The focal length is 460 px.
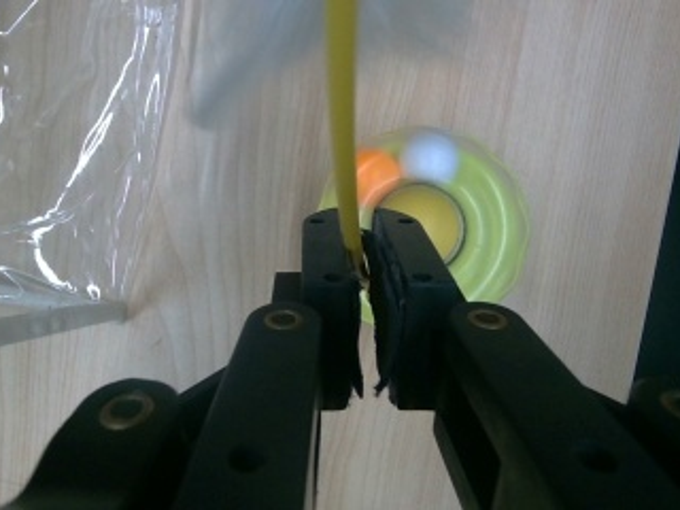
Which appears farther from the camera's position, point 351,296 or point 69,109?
point 69,109

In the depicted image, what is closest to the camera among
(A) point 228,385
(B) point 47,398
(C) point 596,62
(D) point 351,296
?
(A) point 228,385

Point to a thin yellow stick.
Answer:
[343, 105]

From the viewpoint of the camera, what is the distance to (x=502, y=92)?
236mm

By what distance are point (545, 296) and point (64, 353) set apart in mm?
264

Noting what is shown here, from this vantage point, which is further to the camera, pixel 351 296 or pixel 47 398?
pixel 47 398

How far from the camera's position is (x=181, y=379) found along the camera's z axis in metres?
0.250

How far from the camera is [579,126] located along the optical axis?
23.6 cm

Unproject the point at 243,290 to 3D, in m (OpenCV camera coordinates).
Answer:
(-0.052, 0.019, 0.246)

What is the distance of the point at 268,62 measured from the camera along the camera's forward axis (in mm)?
238

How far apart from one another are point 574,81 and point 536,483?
237 mm

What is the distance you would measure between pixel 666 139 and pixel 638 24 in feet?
0.191

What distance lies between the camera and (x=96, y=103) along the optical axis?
0.243m

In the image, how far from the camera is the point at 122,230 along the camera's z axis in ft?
0.810

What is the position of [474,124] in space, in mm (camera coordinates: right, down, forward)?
(69, -67, 238)

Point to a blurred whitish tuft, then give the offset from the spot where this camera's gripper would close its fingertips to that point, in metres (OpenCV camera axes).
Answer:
[239, 54], offset (-0.059, -0.107, 0.127)

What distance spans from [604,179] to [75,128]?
0.280 meters

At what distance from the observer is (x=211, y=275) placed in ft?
0.808

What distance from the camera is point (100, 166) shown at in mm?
245

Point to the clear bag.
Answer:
[1,137]
